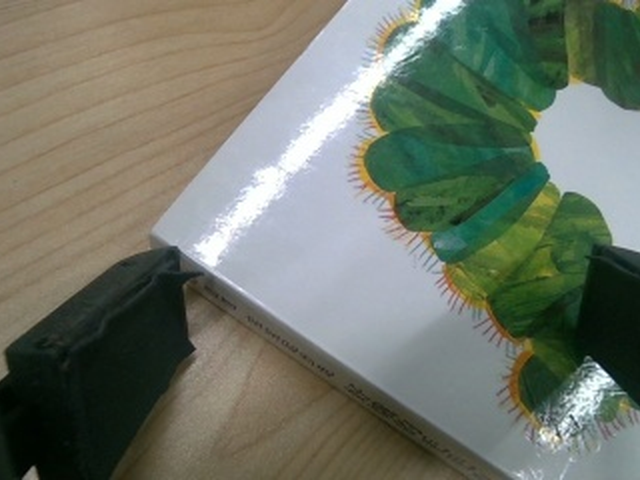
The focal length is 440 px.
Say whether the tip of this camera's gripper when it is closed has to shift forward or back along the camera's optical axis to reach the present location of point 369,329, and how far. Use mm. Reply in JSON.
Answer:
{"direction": "back", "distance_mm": 27}

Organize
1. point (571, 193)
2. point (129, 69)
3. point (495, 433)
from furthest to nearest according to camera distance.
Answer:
point (129, 69), point (571, 193), point (495, 433)

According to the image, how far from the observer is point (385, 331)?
8.6 centimetres

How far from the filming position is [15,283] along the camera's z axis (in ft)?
0.323

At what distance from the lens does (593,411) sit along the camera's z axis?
0.286 ft

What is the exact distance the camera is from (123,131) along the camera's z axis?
12.4 cm

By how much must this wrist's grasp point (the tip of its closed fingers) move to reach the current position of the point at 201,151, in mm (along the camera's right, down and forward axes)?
(-49, -33, 14)

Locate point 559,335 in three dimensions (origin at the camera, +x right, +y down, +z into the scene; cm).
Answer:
(5.2, 2.1, 9.1)

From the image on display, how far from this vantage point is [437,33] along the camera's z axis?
113 millimetres

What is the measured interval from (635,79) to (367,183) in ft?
0.299

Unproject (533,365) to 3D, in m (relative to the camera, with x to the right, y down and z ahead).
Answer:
(0.045, 0.026, 0.089)

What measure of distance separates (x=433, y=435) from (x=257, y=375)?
4.1 centimetres

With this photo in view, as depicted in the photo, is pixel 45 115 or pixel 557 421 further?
pixel 45 115

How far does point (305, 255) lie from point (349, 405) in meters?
0.039

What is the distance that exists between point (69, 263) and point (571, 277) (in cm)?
11.6

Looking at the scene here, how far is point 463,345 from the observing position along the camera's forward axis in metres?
0.087

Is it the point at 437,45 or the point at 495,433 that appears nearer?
the point at 495,433

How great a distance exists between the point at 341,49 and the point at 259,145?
0.034 m

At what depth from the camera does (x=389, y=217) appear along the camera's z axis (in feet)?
0.308

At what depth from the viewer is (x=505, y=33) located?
116 millimetres

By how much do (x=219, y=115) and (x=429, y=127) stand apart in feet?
0.219

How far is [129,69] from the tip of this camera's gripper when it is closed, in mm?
97

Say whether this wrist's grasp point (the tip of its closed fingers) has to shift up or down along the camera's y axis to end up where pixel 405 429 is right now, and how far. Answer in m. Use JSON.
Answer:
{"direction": "down", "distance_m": 0.035}

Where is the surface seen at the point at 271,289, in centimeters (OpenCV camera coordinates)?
(-1.0, 1.0, 8.6)

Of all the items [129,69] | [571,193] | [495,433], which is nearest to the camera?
[495,433]

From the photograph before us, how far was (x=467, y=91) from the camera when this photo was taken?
0.107 metres
